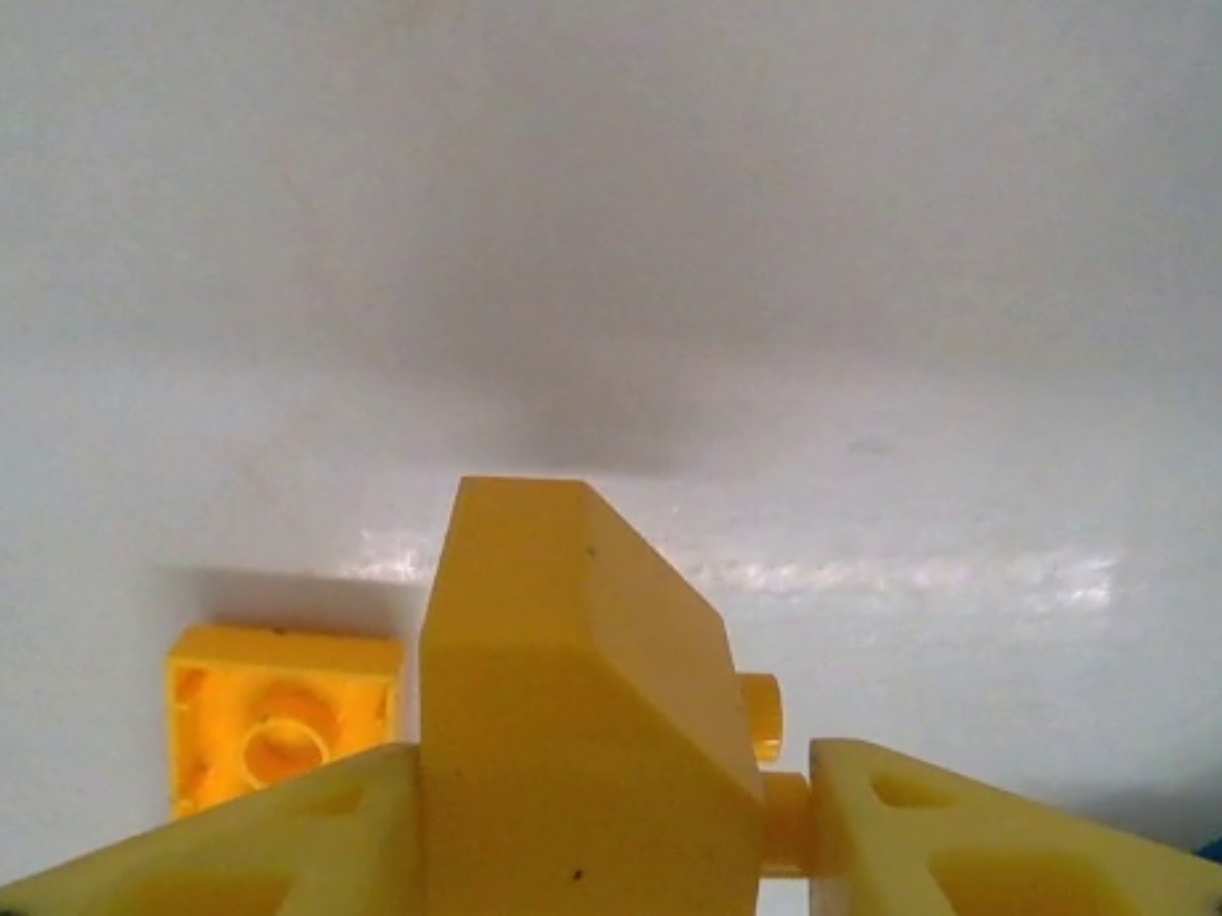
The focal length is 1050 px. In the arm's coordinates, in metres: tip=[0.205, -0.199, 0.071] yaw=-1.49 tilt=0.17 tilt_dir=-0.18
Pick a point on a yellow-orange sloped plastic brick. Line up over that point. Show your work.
Yellow-orange sloped plastic brick: pixel (587, 757)
Going straight down, the gripper lands at: (617, 798)
Offset right in the image ≈ -0.002 m
Offset up in the image ≈ 0.009 m
Image right, in the arm's axes = (cos(yaw), sin(yaw)) = (cos(-1.49), sin(-1.49)) = (0.081, -0.997)
Image up, in the arm's axes = (-sin(yaw), cos(yaw)) = (0.997, 0.081)
Move = offset right × image right + offset up × image up = -0.002 × (0.081, -0.997) + 0.009 × (0.997, 0.081) = (0.009, 0.003) m
Goal = tip + move = (0.205, -0.199) + (0.009, 0.003) = (0.214, -0.196) m
Length of the move = √(0.009² + 0.003²) = 0.009 m
Already lined up (within 0.02 m)? 0.009 < 0.02, so yes
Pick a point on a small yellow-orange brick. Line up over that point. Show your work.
Small yellow-orange brick: pixel (286, 722)
Going straight down, the gripper lands at: (617, 798)
Offset right in the image ≈ -0.044 m
Offset up in the image ≈ -0.022 m, ignoring height (the point only appears above the landing spot because of the viewpoint)
Image right, in the arm's axes = (cos(yaw), sin(yaw)) = (cos(-1.49), sin(-1.49)) = (0.081, -0.997)
Image up, in the arm's axes = (-sin(yaw), cos(yaw)) = (0.997, 0.081)
Move = offset right × image right + offset up × image up = -0.044 × (0.081, -0.997) + (-0.022) × (0.997, 0.081) = (-0.025, 0.042) m
Goal = tip + move = (0.205, -0.199) + (-0.025, 0.042) = (0.180, -0.157) m
Length of the move = √((-0.025)² + 0.042²) = 0.049 m
Already lined up (within 0.02 m)? 0.049 ≥ 0.02, so no
